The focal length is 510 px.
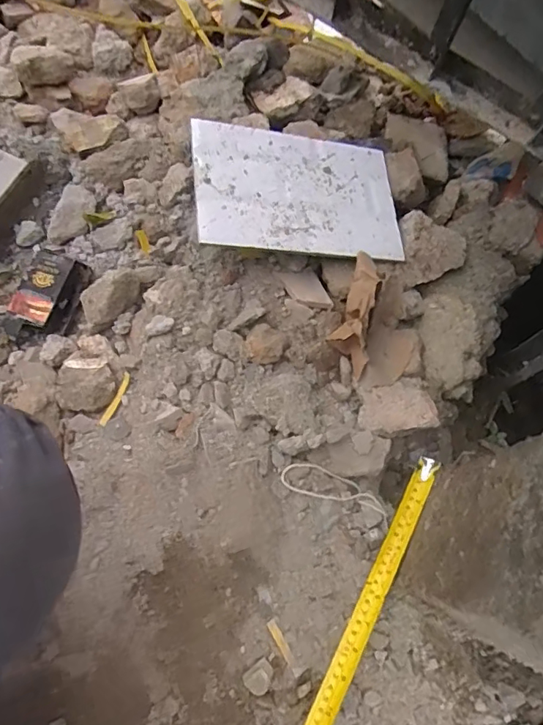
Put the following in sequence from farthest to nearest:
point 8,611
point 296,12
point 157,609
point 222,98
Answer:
point 296,12
point 222,98
point 157,609
point 8,611

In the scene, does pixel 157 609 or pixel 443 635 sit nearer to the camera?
pixel 443 635

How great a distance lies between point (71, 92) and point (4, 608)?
0.705 m

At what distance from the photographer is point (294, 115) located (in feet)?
2.330

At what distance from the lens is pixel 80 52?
0.731m

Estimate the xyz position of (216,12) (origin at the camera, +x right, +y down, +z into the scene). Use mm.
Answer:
(-83, -535, 779)

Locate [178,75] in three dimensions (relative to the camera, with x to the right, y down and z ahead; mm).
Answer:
(-130, -402, 715)

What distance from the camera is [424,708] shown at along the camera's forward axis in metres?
0.485

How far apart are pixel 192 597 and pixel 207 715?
106 mm

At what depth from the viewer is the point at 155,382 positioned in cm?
55.8

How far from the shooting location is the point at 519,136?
25.66 inches

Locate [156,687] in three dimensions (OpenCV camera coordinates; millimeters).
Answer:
(-113, 317, 499)

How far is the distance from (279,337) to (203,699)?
0.376m

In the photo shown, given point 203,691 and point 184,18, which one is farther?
point 184,18

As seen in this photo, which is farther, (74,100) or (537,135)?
(74,100)

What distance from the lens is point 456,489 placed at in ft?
1.470

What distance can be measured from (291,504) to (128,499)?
6.79 inches

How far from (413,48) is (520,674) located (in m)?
0.715

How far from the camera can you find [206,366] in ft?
1.836

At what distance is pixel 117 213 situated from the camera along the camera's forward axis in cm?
63.5

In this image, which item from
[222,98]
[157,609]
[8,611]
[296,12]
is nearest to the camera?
[8,611]

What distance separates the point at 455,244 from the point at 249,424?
1.222 feet

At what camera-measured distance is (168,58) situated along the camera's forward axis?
2.444 feet
